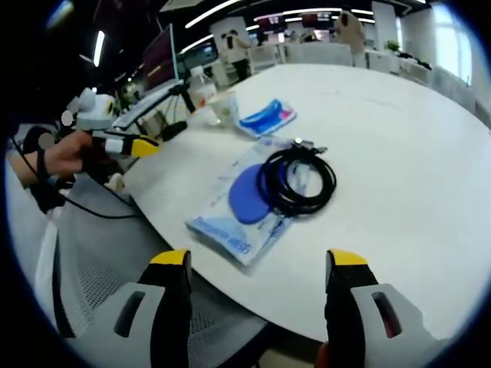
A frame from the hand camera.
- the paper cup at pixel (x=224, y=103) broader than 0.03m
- Yep.
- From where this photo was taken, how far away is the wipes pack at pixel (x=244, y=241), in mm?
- Roughly 181mm.
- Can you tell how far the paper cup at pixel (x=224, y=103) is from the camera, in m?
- Roughly 0.356m.
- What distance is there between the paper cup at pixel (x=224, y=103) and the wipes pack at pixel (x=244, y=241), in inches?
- Roughly 12.4in.
